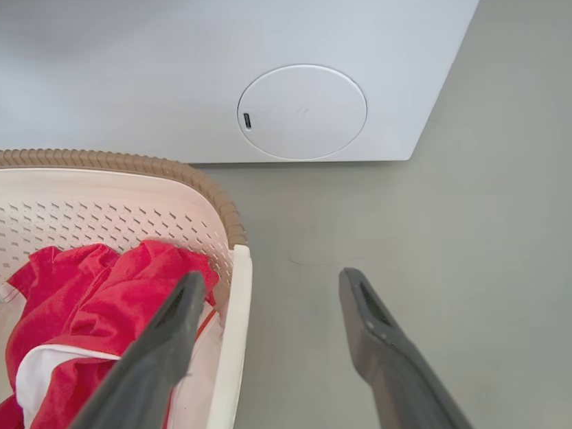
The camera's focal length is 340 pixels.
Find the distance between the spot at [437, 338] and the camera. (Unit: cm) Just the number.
32.6
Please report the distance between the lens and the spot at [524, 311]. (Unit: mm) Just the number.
336
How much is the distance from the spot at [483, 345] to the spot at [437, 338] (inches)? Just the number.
1.7
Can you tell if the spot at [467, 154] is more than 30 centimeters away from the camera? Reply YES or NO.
YES.
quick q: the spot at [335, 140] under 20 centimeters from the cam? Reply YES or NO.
NO.
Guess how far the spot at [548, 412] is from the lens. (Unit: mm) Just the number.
284
